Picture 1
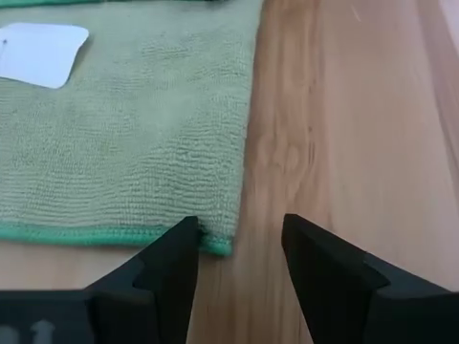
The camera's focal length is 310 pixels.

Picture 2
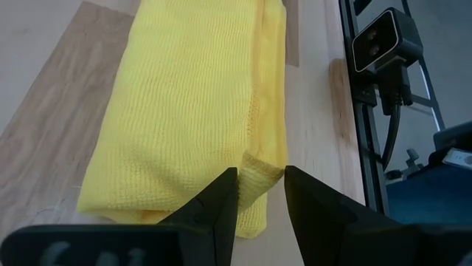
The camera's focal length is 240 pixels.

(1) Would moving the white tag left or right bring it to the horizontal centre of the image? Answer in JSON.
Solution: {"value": "left"}
